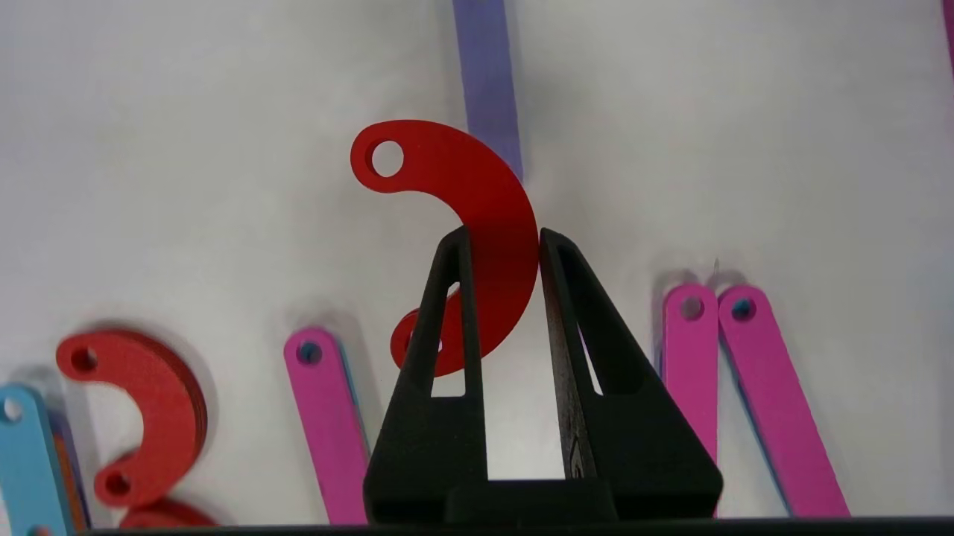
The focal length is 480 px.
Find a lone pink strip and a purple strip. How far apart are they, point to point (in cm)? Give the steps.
Lone pink strip: pixel (328, 424), depth ≈ 18.1 cm
Purple strip: pixel (488, 83), depth ≈ 17.3 cm
Difference across the image ≈ 14.0 cm
Depth difference = 18.1 - 17.3 = 0.8 cm
Distance = sqrt(difference across the image^2 + depth difference^2) = sqrt(14.0^2 + 0.8^2) = 14.0 cm
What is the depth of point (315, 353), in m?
0.19
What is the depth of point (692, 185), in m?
0.18
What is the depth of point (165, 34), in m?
0.17
